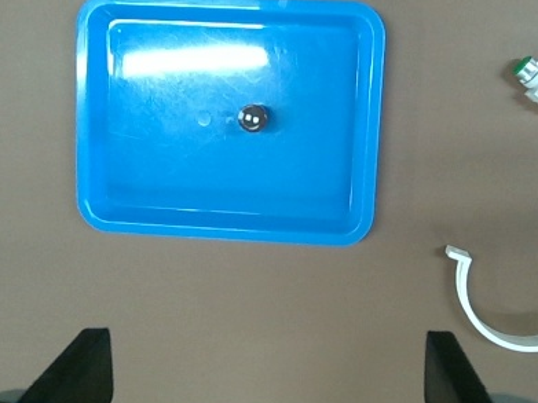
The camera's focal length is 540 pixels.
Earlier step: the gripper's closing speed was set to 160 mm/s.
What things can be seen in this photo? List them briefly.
Blue tray, shiny ball, curved white piece, green-and-silver item, two black gripper fingers
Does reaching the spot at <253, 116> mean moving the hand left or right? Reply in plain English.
Measured against the claw, the spot at <253, 116> lies left.
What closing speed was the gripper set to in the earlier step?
160 mm/s
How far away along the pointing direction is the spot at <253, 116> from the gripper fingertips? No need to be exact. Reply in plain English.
Ignoring sideways offset, the spot at <253, 116> is ahead of the fingertips along the tool axis by 16 inches.
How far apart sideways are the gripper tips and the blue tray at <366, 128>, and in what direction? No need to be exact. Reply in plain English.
The side-to-side move that centers the gripper on the blue tray at <366, 128> is 3 inches to the right.
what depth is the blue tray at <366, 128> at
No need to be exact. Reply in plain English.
The blue tray at <366, 128> is at a depth of 23 inches.
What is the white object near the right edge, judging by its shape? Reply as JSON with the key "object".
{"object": "curved white strip"}
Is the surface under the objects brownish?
Yes, it is.
